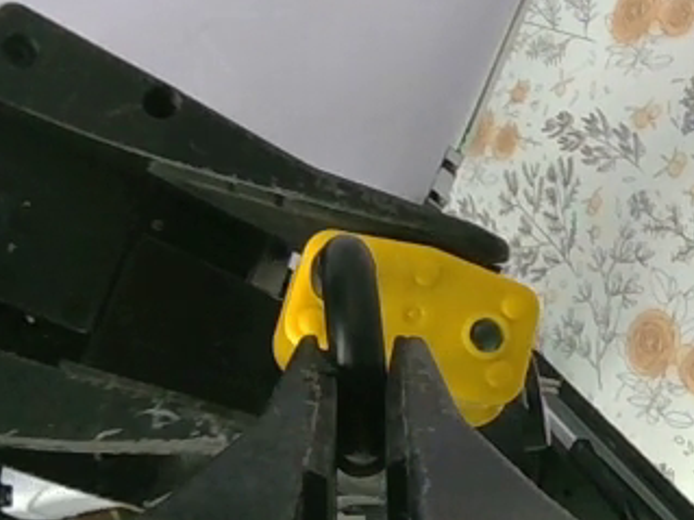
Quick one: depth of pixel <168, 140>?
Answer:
0.201 meters.
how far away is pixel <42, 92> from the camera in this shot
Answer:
0.201 meters.
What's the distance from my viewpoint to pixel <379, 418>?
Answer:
0.107 meters.
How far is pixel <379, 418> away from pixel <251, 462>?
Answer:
0.018 meters.
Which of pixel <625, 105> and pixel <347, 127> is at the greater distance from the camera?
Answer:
Pixel <347, 127>.
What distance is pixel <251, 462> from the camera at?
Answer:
0.095 meters.
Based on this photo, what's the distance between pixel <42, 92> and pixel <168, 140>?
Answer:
0.029 meters.
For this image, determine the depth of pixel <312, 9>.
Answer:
0.756 meters.
